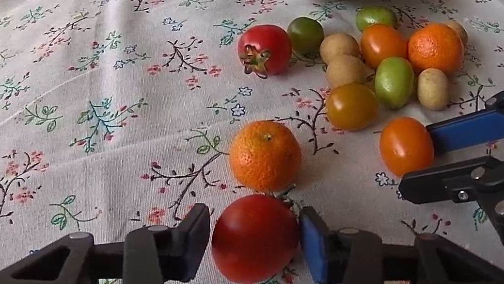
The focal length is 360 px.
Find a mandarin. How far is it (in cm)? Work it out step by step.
Location: (264, 155)
Edge pixels: (229, 148), (301, 165)
Size in the image = √((301 - 229)² + (165 - 148)²) = 74 px
True size ≈ 3.7 cm
Distance = focal length · true size / size in the image = 360 · 3.7 / 74 = 18.0 cm
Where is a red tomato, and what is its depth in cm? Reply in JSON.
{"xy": [253, 238], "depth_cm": 13.6}
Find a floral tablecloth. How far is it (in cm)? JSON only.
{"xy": [70, 90], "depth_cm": 24.6}
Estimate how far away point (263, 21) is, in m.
0.284
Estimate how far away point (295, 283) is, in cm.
15.5
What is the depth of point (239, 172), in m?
0.176
